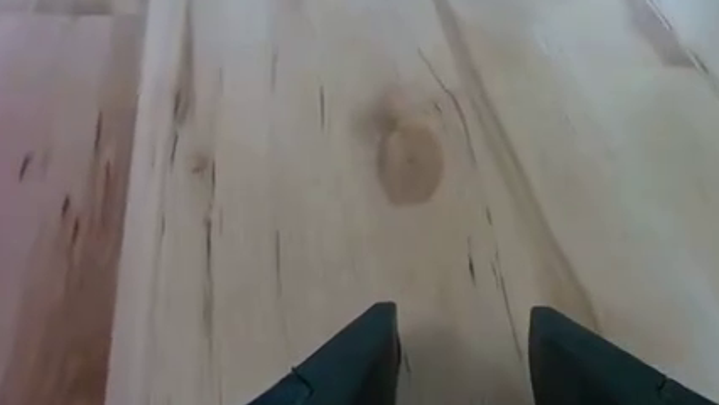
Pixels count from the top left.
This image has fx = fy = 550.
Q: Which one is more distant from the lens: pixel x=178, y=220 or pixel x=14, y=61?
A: Pixel x=14, y=61
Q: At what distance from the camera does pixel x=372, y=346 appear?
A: 8 cm
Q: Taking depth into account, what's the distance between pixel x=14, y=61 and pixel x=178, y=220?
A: 9 cm
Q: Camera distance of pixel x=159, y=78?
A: 19 cm
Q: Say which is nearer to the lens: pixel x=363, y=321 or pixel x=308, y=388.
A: Pixel x=308, y=388
